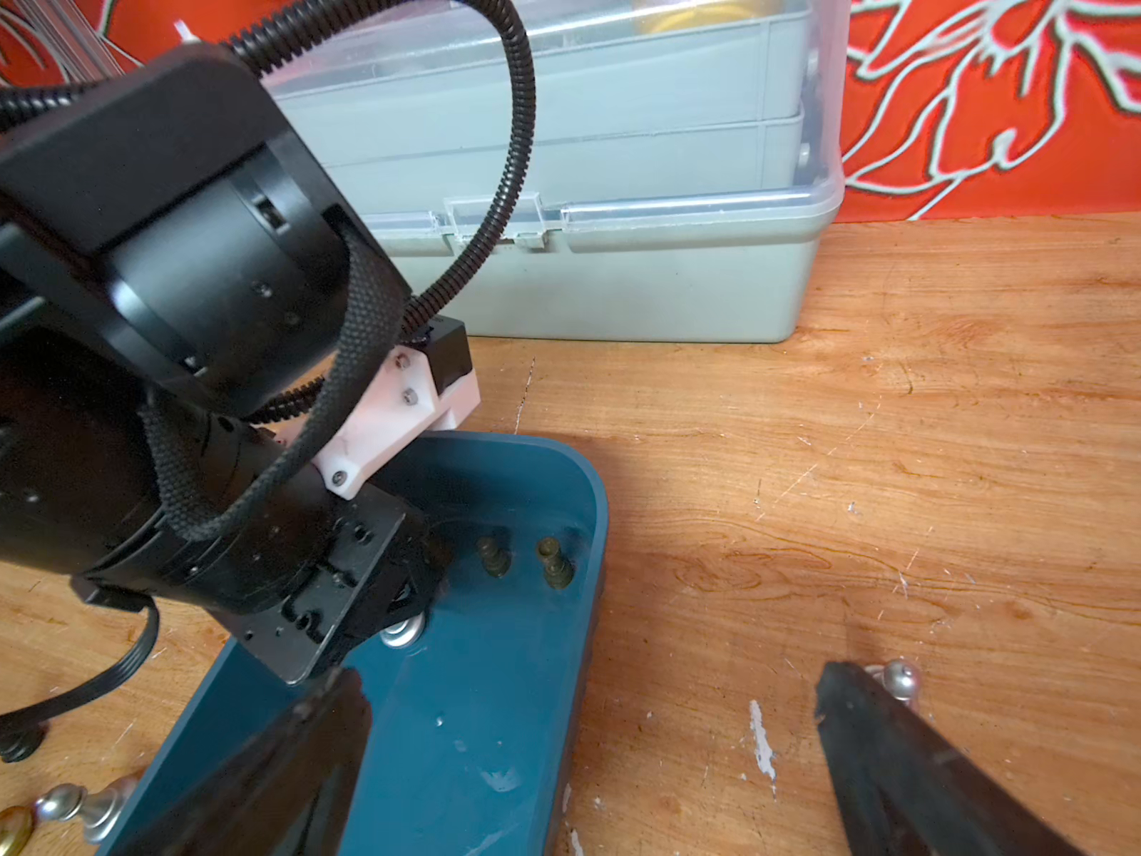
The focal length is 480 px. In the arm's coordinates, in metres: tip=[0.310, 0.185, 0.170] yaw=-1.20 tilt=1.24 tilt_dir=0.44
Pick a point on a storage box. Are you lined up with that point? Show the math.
Storage box: pixel (684, 182)
Where the gripper would land if lowered vertically: (661, 812)
Gap right in the image ≈ 0.051 m
Gap up in the image ≈ 0.277 m
Image right, in the arm's axes = (cos(yaw), sin(yaw)) = (cos(-1.20), sin(-1.20)) = (0.362, -0.932)
Image up, in the arm's axes = (-sin(yaw), cos(yaw)) = (0.932, 0.362)
Move = gap right × image right + gap up × image up = 0.051 × (0.362, -0.932) + 0.277 × (0.932, 0.362) = (0.277, 0.053) m
Target = tip + move = (0.310, 0.185) + (0.277, 0.053) = (0.587, 0.238) m
Length of the move = √(0.277² + 0.053²) = 0.282 m
Lined up (within 0.02 m)? 0.282 ≥ 0.02, so no
